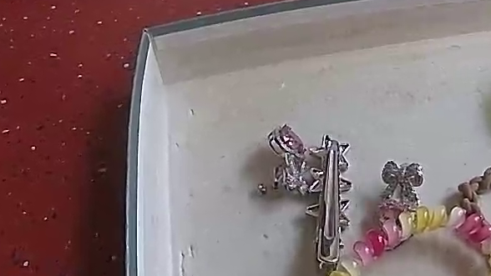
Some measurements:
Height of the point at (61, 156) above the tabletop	0 centimetres
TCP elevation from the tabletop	5 centimetres
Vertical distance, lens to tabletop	17 centimetres
